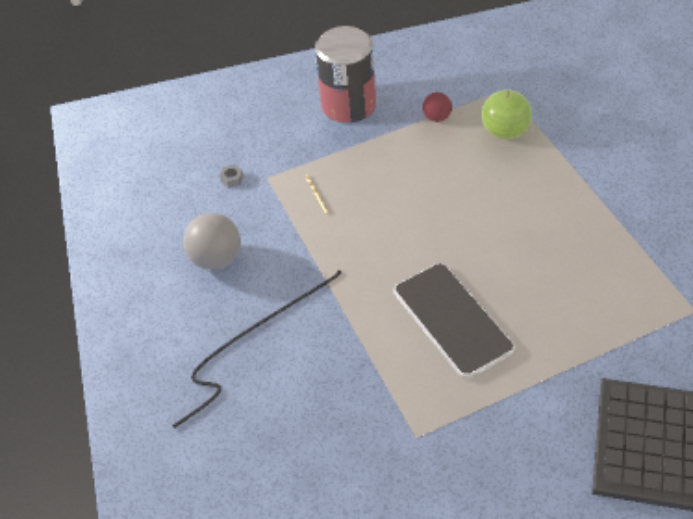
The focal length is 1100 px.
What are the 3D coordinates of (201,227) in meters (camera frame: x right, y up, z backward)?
(-0.166, 0.038, -1.260)

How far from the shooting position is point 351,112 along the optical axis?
1.425 metres

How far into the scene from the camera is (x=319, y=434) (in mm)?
1155

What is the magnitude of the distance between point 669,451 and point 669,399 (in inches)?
2.37

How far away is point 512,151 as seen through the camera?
1.393m

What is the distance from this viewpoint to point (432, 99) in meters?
1.409

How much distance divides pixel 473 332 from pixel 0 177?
162.1 cm

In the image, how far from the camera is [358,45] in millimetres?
1376

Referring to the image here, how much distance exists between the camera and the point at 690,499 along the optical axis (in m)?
1.066

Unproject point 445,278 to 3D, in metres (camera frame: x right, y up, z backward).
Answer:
(0.114, -0.022, -1.260)

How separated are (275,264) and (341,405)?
211 millimetres

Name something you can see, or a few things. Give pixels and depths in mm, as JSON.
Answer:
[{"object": "ball", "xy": [212, 241], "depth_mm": 1254}, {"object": "can", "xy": [345, 75], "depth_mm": 1375}, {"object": "phone", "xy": [454, 321], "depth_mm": 1222}]

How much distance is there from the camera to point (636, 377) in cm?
117.2

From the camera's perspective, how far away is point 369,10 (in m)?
2.809
